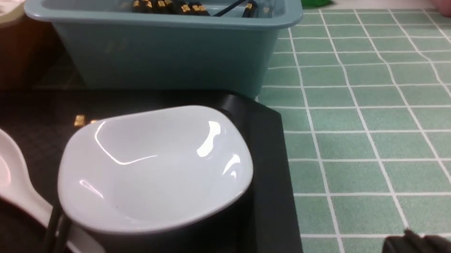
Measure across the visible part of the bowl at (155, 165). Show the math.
Actual span ≈ 12.8 cm
Edges: (58, 187), (250, 155)
Span in pixels = √((250 − 58)² + (187 − 155)²) = 195 px
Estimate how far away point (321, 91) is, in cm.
44.4
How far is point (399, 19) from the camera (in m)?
0.595
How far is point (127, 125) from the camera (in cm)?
33.8
